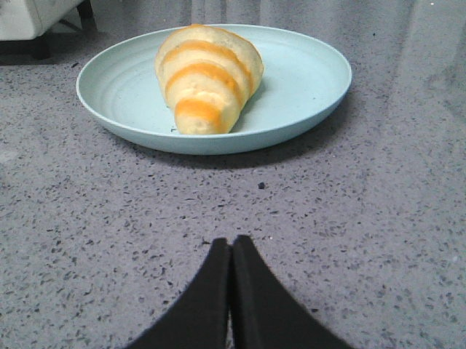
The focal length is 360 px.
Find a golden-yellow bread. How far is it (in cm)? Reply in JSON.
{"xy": [209, 69], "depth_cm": 23.5}
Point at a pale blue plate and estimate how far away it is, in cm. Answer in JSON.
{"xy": [306, 80], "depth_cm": 29.8}
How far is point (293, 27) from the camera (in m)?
0.426
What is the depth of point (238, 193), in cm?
19.8
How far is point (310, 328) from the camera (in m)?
0.067
